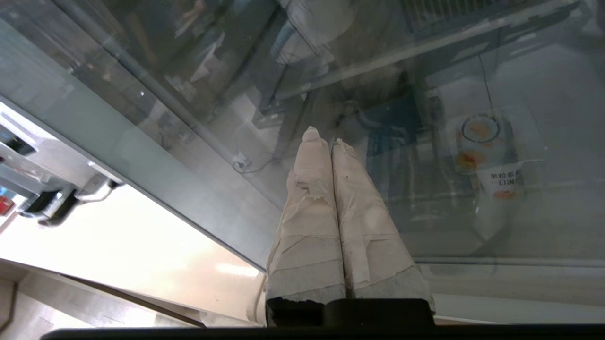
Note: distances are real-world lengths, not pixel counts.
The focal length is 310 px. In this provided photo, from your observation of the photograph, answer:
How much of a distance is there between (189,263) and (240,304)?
0.155 m

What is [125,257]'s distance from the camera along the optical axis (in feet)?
2.095

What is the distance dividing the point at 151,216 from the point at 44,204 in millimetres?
674

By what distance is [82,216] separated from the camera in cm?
92.4

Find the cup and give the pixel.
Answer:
(492, 175)

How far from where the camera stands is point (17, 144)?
85.5 centimetres

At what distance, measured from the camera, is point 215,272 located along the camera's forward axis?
1.537 feet

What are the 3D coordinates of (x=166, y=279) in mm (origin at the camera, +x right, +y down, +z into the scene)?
(-235, 187, 525)

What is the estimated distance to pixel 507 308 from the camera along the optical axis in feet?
0.835

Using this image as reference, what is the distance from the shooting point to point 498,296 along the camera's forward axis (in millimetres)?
262

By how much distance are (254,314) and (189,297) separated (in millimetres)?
152

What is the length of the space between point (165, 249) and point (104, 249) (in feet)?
0.813

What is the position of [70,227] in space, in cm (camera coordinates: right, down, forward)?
(-70.7, 17.3, 92.6)

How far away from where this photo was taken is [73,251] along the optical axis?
0.803 m

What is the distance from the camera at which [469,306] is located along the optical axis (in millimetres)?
270

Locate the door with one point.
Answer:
(142, 160)
